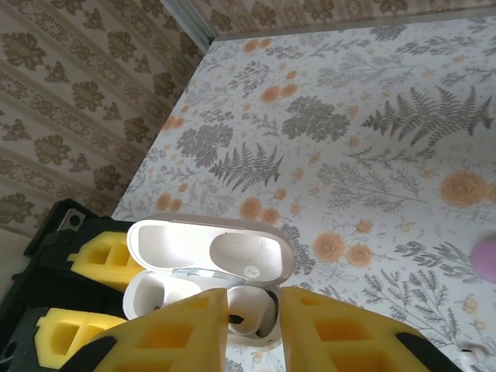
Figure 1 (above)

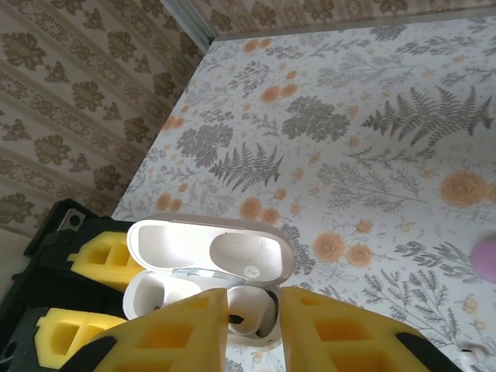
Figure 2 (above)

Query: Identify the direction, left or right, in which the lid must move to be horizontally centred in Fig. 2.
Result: right
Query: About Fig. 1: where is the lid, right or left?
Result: left
